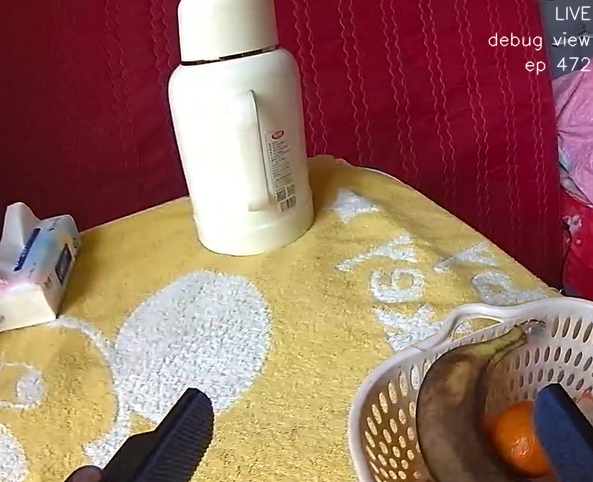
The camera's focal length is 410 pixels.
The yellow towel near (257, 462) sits 8 inches from the camera.
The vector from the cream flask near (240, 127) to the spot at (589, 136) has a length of 46 inches.
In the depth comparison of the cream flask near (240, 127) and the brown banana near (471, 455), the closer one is the brown banana.
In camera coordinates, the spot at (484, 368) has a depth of 7 inches.
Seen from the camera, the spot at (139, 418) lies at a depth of 10 inches.
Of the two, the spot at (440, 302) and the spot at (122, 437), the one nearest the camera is the spot at (122, 437).
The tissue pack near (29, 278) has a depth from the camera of 13 inches.
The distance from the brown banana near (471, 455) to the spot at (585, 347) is 4 inches.
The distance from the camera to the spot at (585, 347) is 7 inches.
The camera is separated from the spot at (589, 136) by 39 inches.
